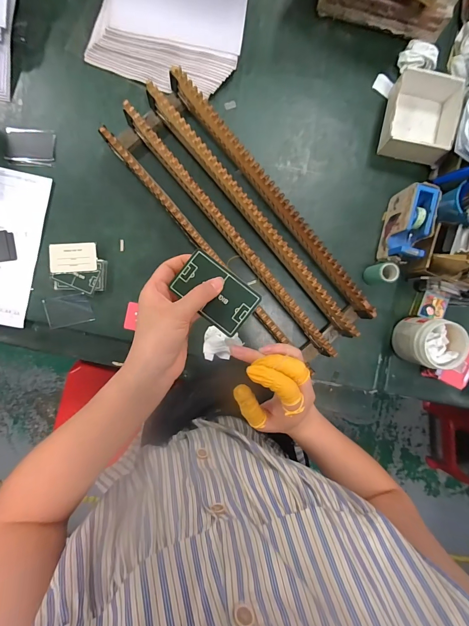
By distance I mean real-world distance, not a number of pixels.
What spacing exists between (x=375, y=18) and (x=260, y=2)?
22.4 cm

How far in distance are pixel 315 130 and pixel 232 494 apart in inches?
25.19

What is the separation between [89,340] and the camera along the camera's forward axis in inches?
23.72

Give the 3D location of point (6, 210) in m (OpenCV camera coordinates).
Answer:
(-0.435, -0.195, 0.566)

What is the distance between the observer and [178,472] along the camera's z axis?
28.9 cm

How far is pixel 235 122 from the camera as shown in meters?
0.593

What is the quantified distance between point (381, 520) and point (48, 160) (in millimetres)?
742

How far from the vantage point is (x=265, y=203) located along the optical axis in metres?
0.589

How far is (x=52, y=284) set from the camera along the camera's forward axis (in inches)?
22.05

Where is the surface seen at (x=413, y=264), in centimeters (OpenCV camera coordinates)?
(37.3, -10.2, 61.9)

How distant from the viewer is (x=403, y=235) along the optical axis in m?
0.567

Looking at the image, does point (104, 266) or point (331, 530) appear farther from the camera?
point (104, 266)

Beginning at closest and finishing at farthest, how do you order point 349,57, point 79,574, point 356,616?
point 356,616 → point 79,574 → point 349,57

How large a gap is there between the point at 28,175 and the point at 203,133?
344 mm

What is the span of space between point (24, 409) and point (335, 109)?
157.2 cm

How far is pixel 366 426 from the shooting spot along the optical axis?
4.554ft

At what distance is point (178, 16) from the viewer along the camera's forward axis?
570 mm

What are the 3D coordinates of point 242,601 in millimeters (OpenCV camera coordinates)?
(5, 188, 193)

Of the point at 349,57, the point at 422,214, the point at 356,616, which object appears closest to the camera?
the point at 356,616

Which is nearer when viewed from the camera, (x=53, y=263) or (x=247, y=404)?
(x=247, y=404)

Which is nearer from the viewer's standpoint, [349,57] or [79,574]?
[79,574]

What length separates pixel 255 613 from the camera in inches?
7.39

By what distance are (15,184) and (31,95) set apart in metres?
0.170
